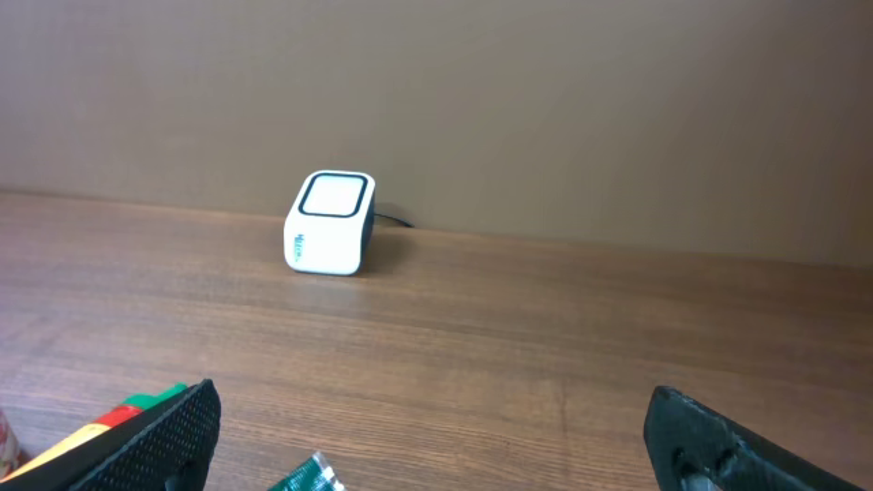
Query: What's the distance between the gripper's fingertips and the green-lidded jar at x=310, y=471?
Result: About 228mm from the green-lidded jar at x=310, y=471.
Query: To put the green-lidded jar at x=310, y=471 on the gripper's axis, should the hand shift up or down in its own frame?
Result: Move down.
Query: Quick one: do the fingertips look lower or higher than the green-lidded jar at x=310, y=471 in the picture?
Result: In the picture, the fingertips appear higher than the green-lidded jar at x=310, y=471.
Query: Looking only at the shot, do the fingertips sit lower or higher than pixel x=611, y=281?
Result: In the shot, the fingertips appear lower than pixel x=611, y=281.
